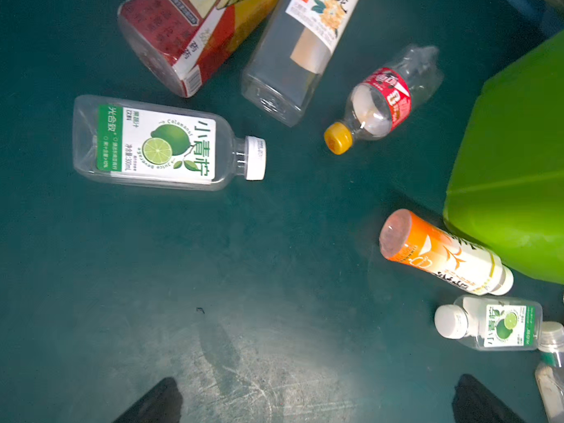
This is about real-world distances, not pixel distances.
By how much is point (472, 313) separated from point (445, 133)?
9.05 inches

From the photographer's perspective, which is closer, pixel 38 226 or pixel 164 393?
pixel 164 393

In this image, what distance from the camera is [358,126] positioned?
29.6cm

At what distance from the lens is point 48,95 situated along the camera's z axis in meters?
0.287

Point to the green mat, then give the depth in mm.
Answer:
(56, 300), 279 mm

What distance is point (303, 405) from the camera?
31.3 cm

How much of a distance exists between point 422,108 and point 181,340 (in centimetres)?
39.8

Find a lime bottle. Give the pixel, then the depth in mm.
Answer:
[166, 143], 262 mm

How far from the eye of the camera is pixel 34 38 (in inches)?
11.34

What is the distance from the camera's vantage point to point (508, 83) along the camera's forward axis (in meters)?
0.325

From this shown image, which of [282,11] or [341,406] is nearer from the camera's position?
[282,11]

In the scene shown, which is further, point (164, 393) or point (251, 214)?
point (251, 214)

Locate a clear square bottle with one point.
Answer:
(302,41)

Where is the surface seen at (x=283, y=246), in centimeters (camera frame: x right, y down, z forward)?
(0.4, 3.9, 31.8)

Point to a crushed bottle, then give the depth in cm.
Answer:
(381, 107), 28.8 cm

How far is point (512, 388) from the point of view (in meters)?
0.371

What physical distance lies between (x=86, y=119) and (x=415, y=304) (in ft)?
1.305

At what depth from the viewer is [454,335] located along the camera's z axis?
12.18 inches

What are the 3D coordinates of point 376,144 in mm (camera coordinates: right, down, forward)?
(123, -80, 345)

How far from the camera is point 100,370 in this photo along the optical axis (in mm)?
281

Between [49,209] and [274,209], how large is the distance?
0.677 feet

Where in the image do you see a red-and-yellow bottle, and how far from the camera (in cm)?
(197,24), 25.1 cm

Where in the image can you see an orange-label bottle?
(443, 258)
